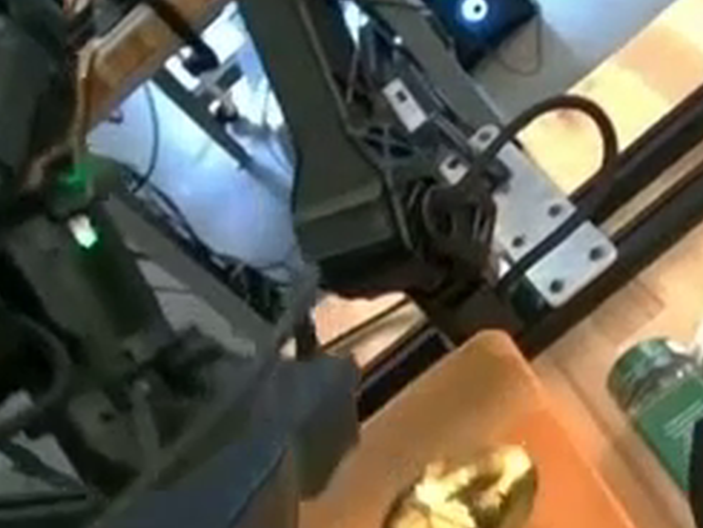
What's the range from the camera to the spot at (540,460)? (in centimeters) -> roughly 51.5 centimeters
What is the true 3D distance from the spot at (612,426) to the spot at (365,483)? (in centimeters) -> roughly 15.6 centimeters
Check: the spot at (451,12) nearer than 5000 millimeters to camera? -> yep
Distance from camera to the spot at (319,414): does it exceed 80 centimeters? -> nope
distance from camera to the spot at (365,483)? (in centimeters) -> roughly 56.5 centimeters
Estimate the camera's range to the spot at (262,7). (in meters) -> roughly 0.472 meters
